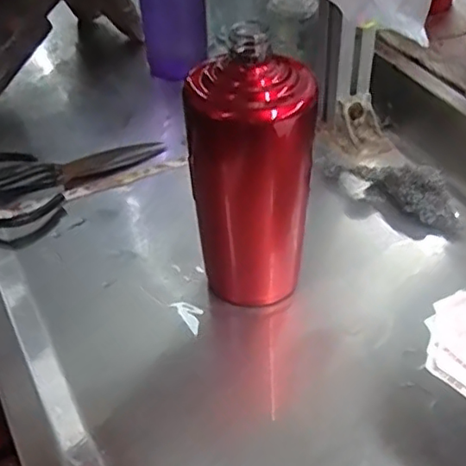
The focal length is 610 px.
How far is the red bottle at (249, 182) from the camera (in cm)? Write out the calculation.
Edges: (249, 24), (249, 307)
True size ≈ 19.9 cm
Size in pixels = 307 − 24 = 283 px
Depth = focal length × true size ÷ size in pixels = 610 × 19.9 ÷ 283 = 42.9 cm
